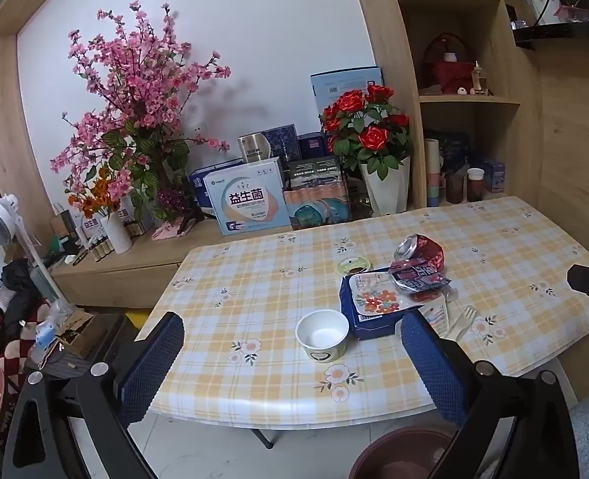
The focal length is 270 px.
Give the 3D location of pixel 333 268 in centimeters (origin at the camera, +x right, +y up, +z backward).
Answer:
(9.3, -6.9, -63.6)

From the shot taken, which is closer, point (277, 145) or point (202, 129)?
point (277, 145)

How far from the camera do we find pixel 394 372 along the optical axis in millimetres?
362

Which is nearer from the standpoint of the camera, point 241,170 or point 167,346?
point 167,346

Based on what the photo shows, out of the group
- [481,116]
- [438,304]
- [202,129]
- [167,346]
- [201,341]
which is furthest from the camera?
[202,129]

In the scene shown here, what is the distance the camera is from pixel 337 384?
0.37 metres

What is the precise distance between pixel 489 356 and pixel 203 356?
1.698 ft

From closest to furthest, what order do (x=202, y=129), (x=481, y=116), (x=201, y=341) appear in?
(x=201, y=341) → (x=481, y=116) → (x=202, y=129)

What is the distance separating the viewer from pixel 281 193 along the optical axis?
2.951ft

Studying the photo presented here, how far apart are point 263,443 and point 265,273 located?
21.27 inches

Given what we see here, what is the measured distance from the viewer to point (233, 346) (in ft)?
1.57

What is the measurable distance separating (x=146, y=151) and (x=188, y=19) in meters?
0.64

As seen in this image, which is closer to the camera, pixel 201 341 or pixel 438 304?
pixel 438 304

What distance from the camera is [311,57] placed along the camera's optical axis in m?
0.90

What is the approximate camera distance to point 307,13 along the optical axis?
79.6 cm

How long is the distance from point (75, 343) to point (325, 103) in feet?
4.37

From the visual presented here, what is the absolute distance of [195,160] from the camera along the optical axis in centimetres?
115.8

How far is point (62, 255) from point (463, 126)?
2.31 metres

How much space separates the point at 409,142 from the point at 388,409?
0.72m

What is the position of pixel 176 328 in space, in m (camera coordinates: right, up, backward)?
(-0.048, -0.037, -0.099)

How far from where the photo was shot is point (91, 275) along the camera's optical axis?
105.6cm

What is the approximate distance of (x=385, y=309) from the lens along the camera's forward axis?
0.42 metres

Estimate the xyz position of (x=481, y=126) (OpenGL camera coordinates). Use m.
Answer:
(0.796, 0.474, -0.859)
